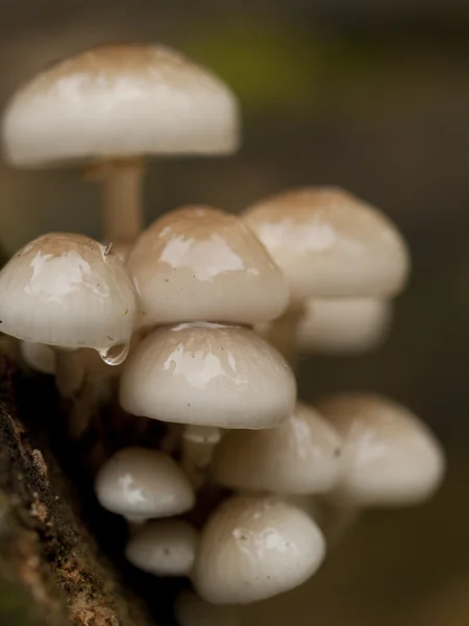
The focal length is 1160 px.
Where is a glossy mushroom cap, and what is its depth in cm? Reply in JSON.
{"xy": [207, 379], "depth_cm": 14.9}
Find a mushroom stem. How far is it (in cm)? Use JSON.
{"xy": [121, 198], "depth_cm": 19.5}
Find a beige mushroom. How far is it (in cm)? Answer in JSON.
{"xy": [327, 249], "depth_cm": 17.5}
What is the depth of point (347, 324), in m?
0.223
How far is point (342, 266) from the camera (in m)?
0.174
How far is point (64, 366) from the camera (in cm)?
16.1
